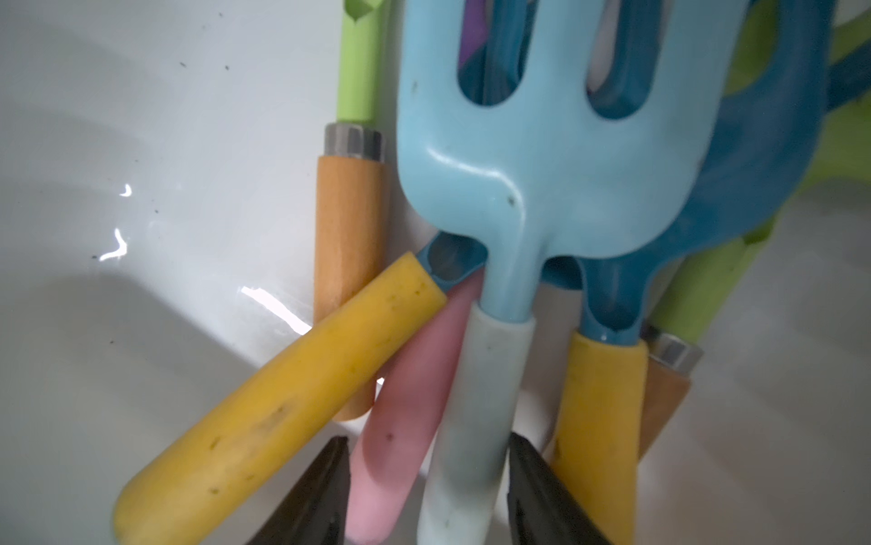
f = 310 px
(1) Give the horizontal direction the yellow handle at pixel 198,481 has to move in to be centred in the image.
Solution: right
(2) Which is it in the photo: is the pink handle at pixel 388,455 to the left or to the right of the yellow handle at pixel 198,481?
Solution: right
